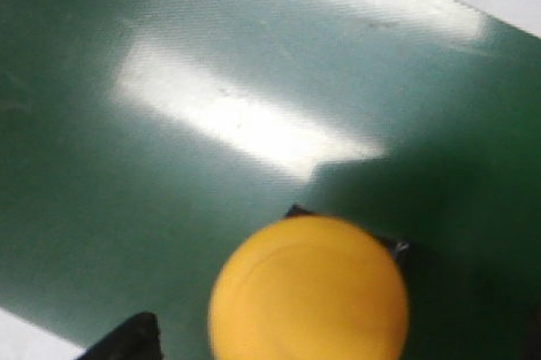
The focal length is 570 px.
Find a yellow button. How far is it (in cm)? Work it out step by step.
Pixel: (311, 319)
Opposite edges: (210, 318), (408, 318)
Size in pixels = 408 - 210 = 198 px
True size ≈ 3.9 cm
Depth = focal length * true size / size in pixels = 570 * 3.9 / 198 = 11.2 cm
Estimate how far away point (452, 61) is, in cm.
17.5
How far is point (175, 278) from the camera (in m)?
0.183
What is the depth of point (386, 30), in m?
0.176
